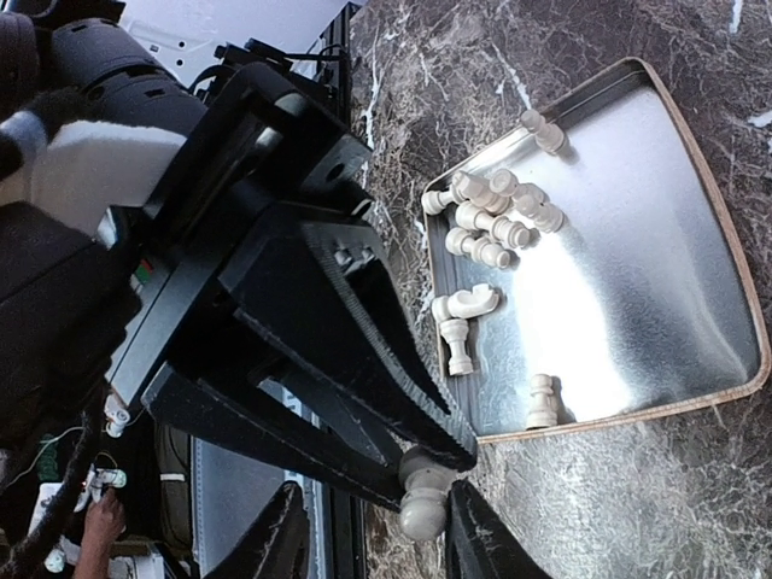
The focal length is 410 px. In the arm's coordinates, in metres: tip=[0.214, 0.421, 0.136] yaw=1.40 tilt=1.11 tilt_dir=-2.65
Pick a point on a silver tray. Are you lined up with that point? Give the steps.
Silver tray: pixel (631, 304)
Going straight down, the gripper lands at: (399, 497)
Offset right in the image ≈ 0.032 m
Offset up in the image ≈ 0.065 m
Image right, in the arm's axes = (cos(yaw), sin(yaw)) = (cos(1.40), sin(1.40)) = (0.170, 0.985)
Image up, in the arm's axes = (-sin(yaw), cos(yaw)) = (-0.985, 0.170)
Move = offset right × image right + offset up × image up = 0.032 × (0.170, 0.985) + 0.065 × (-0.985, 0.170) = (-0.059, 0.043) m
Goal = tip + move = (0.214, 0.421) + (-0.059, 0.043) = (0.155, 0.464) m
Length of the move = √((-0.059)² + 0.043²) = 0.073 m
Lined up (within 0.02 m)? 0.073 ≥ 0.02, so no
